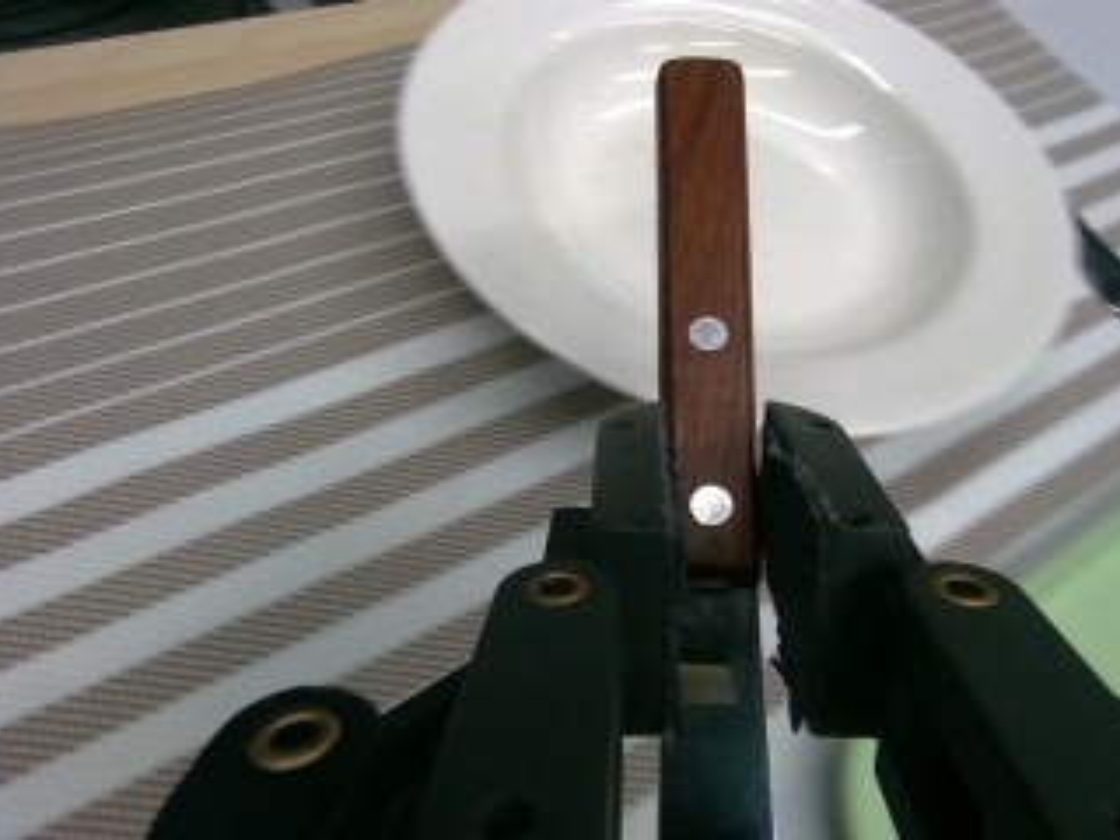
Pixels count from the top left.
Vertical direction in the photo, the striped placemat seen at [253, 446] to the white plate seen at [911, 243]: up.
Horizontally in the image, the reddish wooden handle is, relative to the striped placemat seen at [253, 446], to the right.
In the image, the striped placemat seen at [253, 446] is, relative to the white plate seen at [911, 243], on the left.
The depth of the reddish wooden handle relative to the striped placemat seen at [253, 446], from the camera's perspective: closer.
Camera depth of the reddish wooden handle relative to the white plate seen at [911, 243]: closer.
